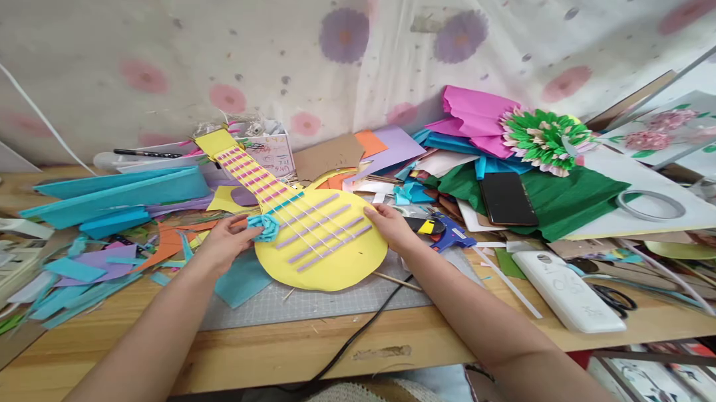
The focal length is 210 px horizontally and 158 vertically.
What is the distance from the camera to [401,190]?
49.5 cm

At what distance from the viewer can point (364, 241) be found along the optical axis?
0.345m

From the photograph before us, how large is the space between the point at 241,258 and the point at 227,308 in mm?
95

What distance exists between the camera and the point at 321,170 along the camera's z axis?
1.667 ft

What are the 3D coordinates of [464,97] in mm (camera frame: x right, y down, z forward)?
(240, -314, 515)

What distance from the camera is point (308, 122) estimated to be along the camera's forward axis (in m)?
0.519

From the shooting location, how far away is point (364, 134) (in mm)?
542

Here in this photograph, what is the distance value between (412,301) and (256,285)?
0.806ft

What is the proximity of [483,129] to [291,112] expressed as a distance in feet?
1.421

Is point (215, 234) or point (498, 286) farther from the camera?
point (498, 286)

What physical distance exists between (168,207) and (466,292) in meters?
0.558

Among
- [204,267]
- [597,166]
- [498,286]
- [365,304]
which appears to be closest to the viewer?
[204,267]

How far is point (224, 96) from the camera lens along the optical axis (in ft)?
1.416

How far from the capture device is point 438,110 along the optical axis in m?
0.545

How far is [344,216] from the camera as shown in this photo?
35.7 cm

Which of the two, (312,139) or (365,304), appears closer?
(365,304)

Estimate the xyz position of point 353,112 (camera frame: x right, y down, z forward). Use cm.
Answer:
(-1.3, -27.8, 50.9)

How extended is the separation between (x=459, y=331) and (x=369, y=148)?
46.6 cm

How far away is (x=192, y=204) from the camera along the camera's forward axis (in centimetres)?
41.8

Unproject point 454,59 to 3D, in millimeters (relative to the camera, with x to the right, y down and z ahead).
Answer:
(189, -373, 449)

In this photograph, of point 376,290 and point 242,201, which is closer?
point 376,290

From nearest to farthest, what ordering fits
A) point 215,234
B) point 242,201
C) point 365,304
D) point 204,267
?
point 204,267 < point 215,234 < point 365,304 < point 242,201

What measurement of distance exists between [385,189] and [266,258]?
31.8 centimetres
